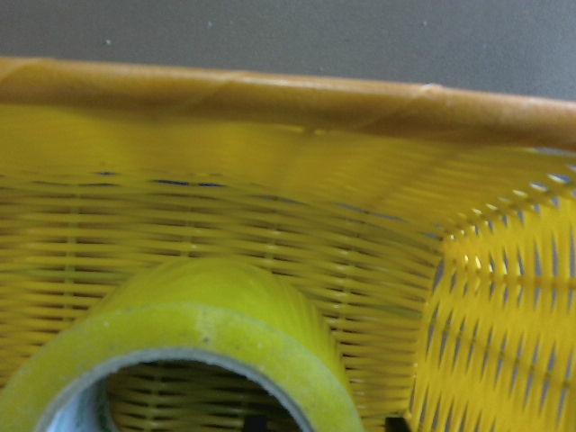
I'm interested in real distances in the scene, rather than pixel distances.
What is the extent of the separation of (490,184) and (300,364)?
7.5cm

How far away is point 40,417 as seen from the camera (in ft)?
0.36

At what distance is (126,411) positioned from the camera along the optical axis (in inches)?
6.39

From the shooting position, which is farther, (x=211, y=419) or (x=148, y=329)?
(x=211, y=419)

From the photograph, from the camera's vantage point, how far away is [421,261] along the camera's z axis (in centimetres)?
15.7

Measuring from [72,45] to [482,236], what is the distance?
16.3 centimetres

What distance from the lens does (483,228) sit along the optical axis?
0.459 feet

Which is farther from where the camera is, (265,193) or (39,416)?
(265,193)

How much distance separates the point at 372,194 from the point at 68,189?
0.11 meters

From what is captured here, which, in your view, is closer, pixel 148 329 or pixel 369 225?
pixel 148 329

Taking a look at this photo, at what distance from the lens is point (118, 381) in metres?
0.16

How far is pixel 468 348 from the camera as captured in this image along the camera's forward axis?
14.5cm

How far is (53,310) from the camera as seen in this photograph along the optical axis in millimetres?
156

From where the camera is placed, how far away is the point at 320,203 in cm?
15.1

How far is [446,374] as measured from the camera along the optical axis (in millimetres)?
153

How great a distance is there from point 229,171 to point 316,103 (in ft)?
0.17

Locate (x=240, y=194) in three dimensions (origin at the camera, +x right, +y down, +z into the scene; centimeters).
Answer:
(-1.8, -0.7, 15.1)

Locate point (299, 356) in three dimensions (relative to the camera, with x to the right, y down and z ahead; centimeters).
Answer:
(0.3, 3.7, 10.9)

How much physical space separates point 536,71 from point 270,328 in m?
0.14

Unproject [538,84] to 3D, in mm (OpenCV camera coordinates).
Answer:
(95, -50, 158)

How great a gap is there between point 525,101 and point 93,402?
16.2 centimetres
